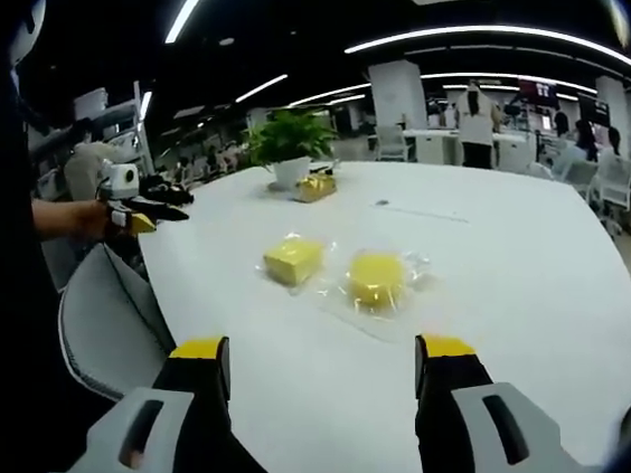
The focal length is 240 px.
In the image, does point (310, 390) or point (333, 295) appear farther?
point (333, 295)

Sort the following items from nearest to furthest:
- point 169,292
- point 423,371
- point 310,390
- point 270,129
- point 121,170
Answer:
point 423,371
point 310,390
point 121,170
point 169,292
point 270,129

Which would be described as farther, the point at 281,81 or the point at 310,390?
the point at 281,81

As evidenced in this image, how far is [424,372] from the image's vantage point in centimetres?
7.4

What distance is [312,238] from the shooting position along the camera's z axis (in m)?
0.529

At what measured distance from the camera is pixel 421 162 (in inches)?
112.57

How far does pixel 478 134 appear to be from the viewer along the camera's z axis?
190.3 cm

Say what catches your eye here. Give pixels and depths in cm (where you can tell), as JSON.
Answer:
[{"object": "square block", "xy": [293, 259], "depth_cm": 38.0}, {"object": "round block", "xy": [376, 277], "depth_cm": 30.5}, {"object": "white mesh chair", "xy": [106, 329]}]

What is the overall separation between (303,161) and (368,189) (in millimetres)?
280

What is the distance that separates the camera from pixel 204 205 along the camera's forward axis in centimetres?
109.4

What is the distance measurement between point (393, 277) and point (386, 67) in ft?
19.083

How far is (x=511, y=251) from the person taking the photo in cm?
32.5

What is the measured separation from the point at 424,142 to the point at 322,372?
318.8 centimetres

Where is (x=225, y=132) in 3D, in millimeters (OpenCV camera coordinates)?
(-2097, -2406, 4834)

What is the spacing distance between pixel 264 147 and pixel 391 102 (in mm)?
4989

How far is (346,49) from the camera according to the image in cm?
336.3

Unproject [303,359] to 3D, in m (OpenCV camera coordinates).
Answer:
(-0.014, 0.143, 0.248)

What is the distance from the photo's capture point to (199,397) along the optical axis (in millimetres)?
59
